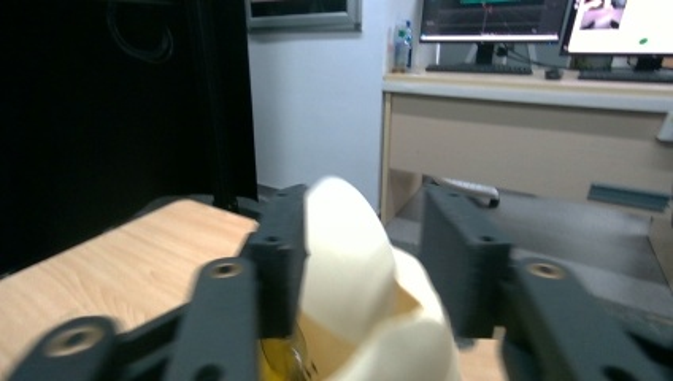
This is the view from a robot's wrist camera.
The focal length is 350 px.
d(point 264,107, point 75,278) (feet):
5
point 264,107 vs the lid near 345,254 nearer:
lid near 345,254
camera range to point 91,208 (feet):
5
